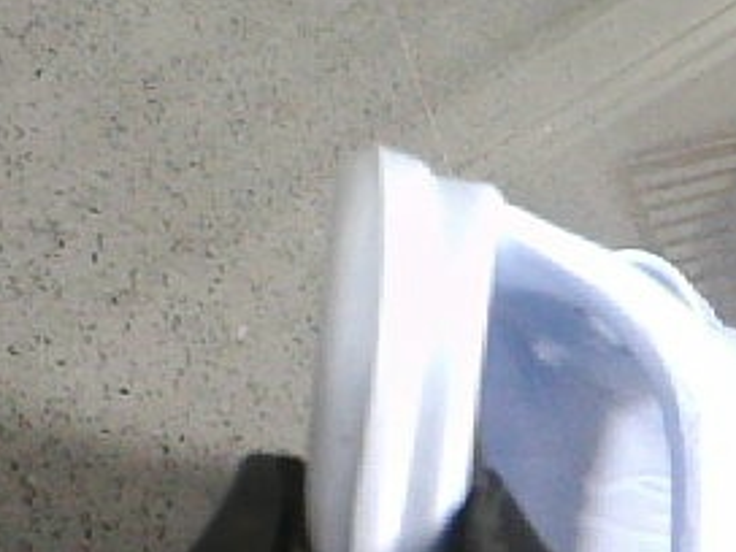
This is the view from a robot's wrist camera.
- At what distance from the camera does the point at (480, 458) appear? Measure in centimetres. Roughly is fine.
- The point at (480, 458) sits about 12 centimetres away.
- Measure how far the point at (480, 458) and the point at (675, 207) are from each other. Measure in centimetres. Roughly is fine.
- 62 centimetres or so.
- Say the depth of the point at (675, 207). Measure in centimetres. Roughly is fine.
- I'd estimate 72 centimetres.
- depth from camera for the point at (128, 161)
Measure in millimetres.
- Estimated at 373 millimetres.
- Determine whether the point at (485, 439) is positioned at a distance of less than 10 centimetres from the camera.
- no
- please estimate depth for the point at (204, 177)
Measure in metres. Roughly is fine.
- It's 0.40 metres away.
